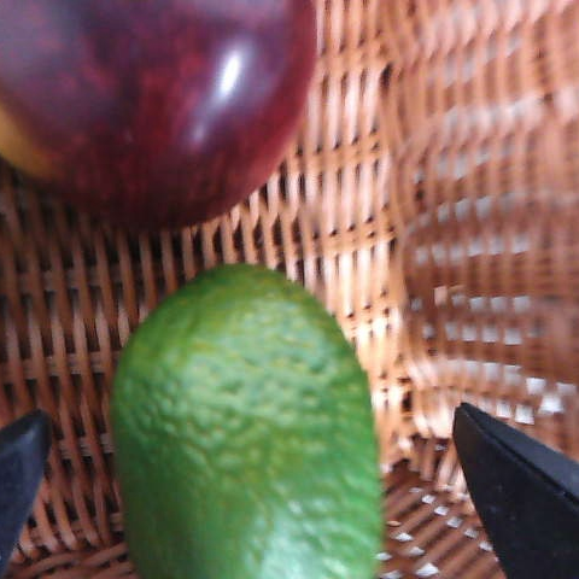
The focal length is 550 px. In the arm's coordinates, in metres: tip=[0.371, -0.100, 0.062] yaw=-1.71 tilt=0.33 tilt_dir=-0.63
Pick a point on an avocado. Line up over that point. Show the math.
Avocado: pixel (245, 448)
Going straight down, the gripper lands at: (258, 421)
Offset right in the picture ≈ -0.006 m
Offset up in the picture ≈ 0.003 m
Picture right, in the arm's axes = (cos(yaw), sin(yaw)) = (cos(-1.71), sin(-1.71)) = (-0.139, -0.990)
Picture up, in the arm's axes = (-sin(yaw), cos(yaw)) = (0.990, -0.139)
Move = offset right * picture right + offset up * picture up = -0.006 * (-0.139, -0.990) + 0.003 * (0.990, -0.139) = (0.004, 0.006) m
New position = tip + move = (0.371, -0.100) + (0.004, 0.006) = (0.375, -0.094) m
Distance to move = sqrt(0.004^2 + 0.006^2) = 0.007 m
Lined up before moving (within 0.02 m)? 0.007 < 0.02, so yes
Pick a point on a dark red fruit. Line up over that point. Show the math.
Dark red fruit: pixel (138, 98)
Going straight down, the gripper lands at: (258, 421)
Offset right in the picture ≈ -0.024 m
Offset up in the picture ≈ 0.062 m
Picture right, in the arm's axes = (cos(yaw), sin(yaw)) = (cos(-1.71), sin(-1.71)) = (-0.139, -0.990)
Picture up, in the arm's axes = (-sin(yaw), cos(yaw)) = (0.990, -0.139)
Move = offset right * picture right + offset up * picture up = -0.024 * (-0.139, -0.990) + 0.062 * (0.990, -0.139) = (0.065, 0.015) m
New position = tip + move = (0.371, -0.100) + (0.065, 0.015) = (0.436, -0.085) m
Distance to move = sqrt(0.065^2 + 0.015^2) = 0.067 m
Lined up before moving (within 0.02 m)? 0.067 >= 0.02, so no
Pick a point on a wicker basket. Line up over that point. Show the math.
Wicker basket: pixel (486, 217)
Going straight down, the gripper lands at: (258, 421)
Offset right in the picture ≈ 0.053 m
Offset up in the picture ≈ 0.046 m
Picture right, in the arm's axes = (cos(yaw), sin(yaw)) = (cos(-1.71), sin(-1.71)) = (-0.139, -0.990)
Picture up, in the arm's axes = (-sin(yaw), cos(yaw)) = (0.990, -0.139)
Move = offset right * picture right + offset up * picture up = 0.053 * (-0.139, -0.990) + 0.046 * (0.990, -0.139) = (0.038, -0.059) m
New position = tip + move = (0.371, -0.100) + (0.038, -0.059) = (0.409, -0.159) m
Distance to move = sqrt(0.038^2 + (-0.059)^2) = 0.070 m
Lined up before moving (within 0.02 m)? 0.070 >= 0.02, so no
